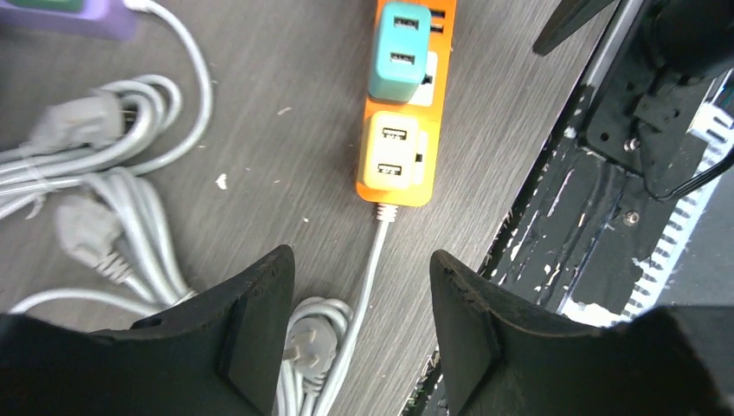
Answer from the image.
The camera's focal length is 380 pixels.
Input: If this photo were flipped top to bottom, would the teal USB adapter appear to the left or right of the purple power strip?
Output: right
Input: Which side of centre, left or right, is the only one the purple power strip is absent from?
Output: right
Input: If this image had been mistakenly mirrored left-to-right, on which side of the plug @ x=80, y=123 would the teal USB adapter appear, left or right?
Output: left
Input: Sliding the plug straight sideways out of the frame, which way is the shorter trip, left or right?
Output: left
